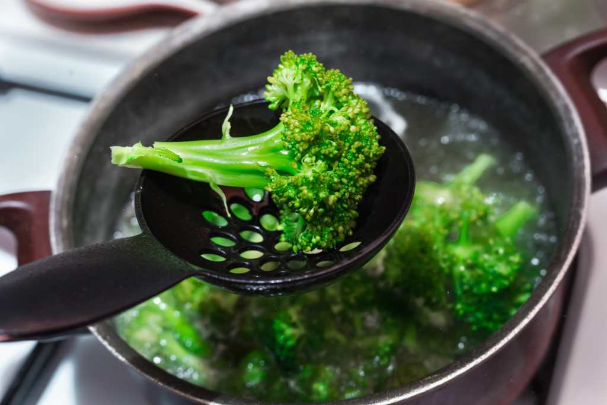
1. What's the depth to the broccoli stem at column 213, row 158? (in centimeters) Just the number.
29.8
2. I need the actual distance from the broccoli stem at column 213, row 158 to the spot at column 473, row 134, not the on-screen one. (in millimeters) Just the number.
176
